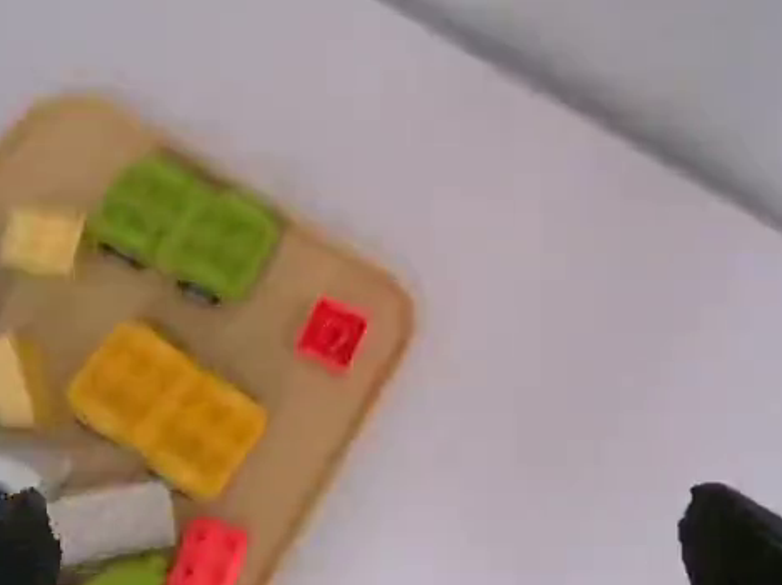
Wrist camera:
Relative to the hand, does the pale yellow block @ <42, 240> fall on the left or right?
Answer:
left
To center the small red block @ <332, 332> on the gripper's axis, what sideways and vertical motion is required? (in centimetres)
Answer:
2.0 centimetres left, 11.4 centimetres down
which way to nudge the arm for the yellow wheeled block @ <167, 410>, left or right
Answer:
left
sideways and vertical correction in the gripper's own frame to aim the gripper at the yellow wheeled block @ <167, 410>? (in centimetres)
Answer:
10.6 centimetres left, 13.7 centimetres down
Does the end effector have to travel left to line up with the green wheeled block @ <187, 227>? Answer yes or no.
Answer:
yes
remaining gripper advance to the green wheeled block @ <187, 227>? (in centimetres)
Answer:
28.3 centimetres
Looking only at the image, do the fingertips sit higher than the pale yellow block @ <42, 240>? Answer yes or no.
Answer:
no
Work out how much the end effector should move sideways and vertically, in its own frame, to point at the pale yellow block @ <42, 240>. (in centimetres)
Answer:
18.6 centimetres left, 6.7 centimetres down
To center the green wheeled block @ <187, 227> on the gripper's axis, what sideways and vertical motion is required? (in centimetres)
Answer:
10.5 centimetres left, 6.2 centimetres down
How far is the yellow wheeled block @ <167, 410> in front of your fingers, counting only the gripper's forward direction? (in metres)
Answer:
0.208 metres
